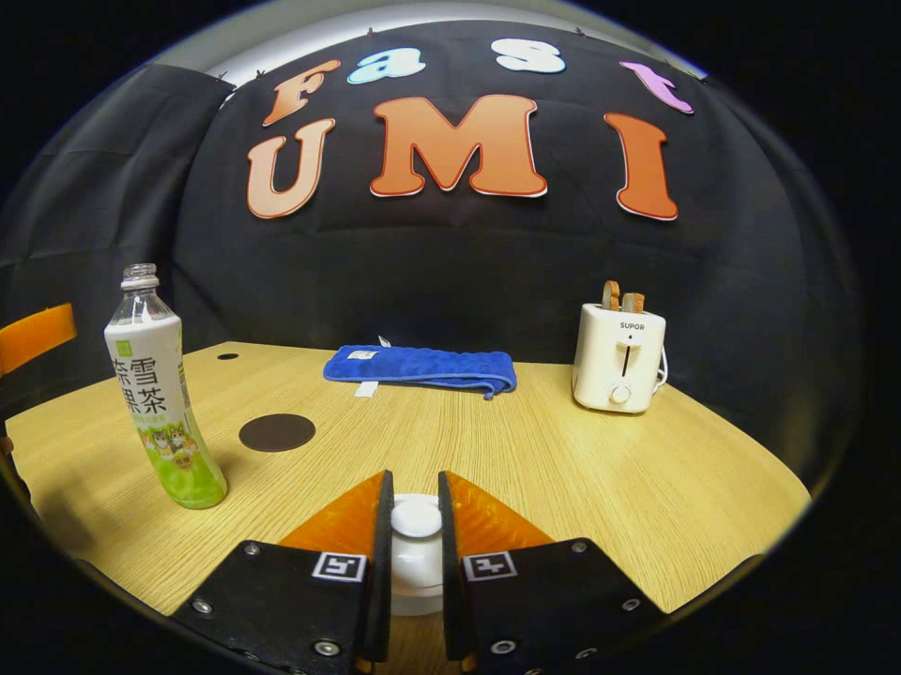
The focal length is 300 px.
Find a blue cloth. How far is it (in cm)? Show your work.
Location: (398, 364)
Opposite edges: (325, 366), (515, 377)
Span in the image = sqrt((515 - 325)**2 + (377 - 366)**2) = 190 px
Actual span ~ 35.7 cm
Distance from the camera = focal length * actual span / span in the image = 300 * 35.7 / 190 = 56.4 cm
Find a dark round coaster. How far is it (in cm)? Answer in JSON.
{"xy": [282, 432], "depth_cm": 32.1}
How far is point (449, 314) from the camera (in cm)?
65.3
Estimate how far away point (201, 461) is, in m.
0.174
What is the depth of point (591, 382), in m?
0.383
